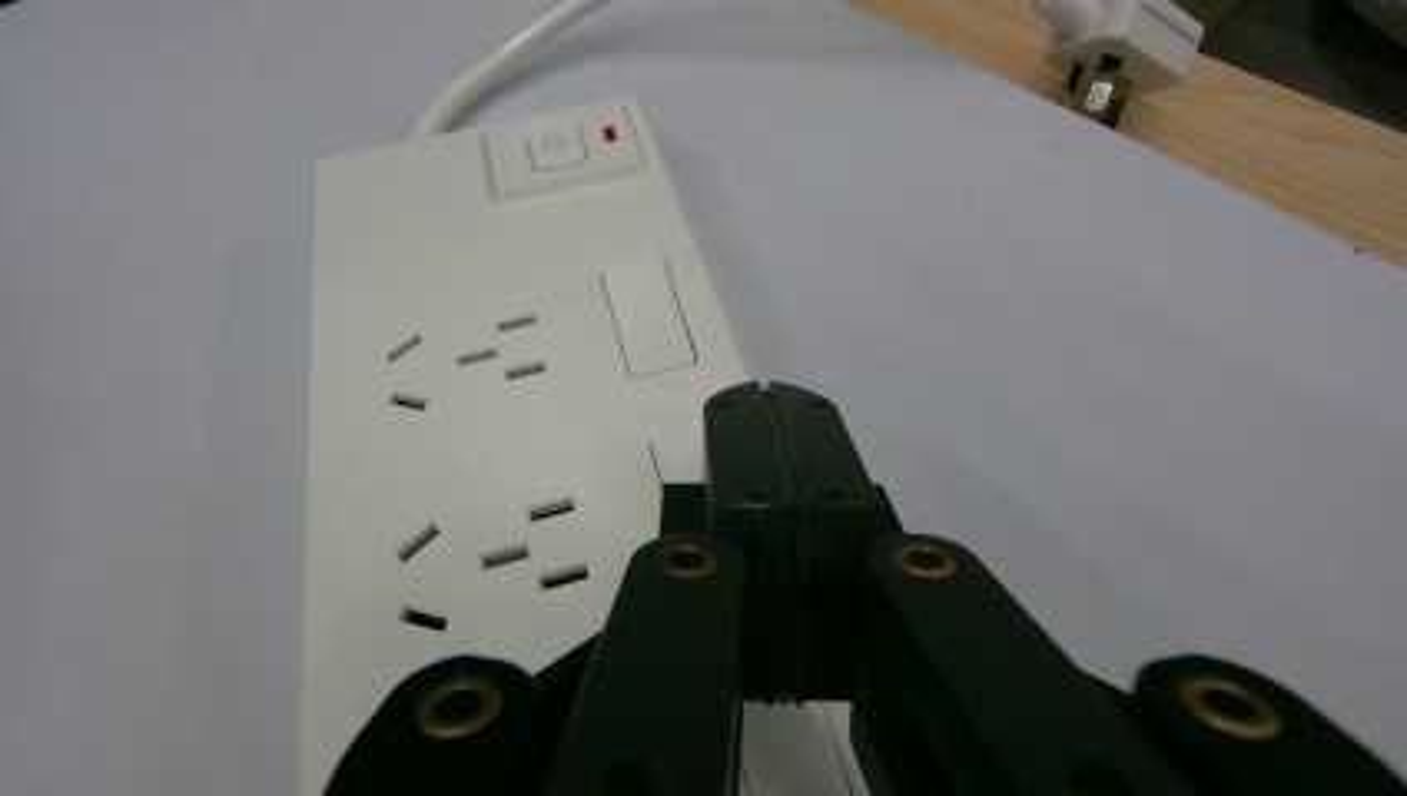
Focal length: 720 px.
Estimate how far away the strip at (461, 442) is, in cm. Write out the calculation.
Actual size ≈ 6.8 cm
Endpoints: (311, 440), (669, 445)
Size in pixels = √((669 − 311)² + (445 − 440)²) = 358 px
Depth = focal length × actual size ÷ size in pixels = 720 × 6.8 ÷ 358 = 13.7 cm
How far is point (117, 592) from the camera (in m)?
0.146
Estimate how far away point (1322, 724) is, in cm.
5.4
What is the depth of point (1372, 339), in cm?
16.8
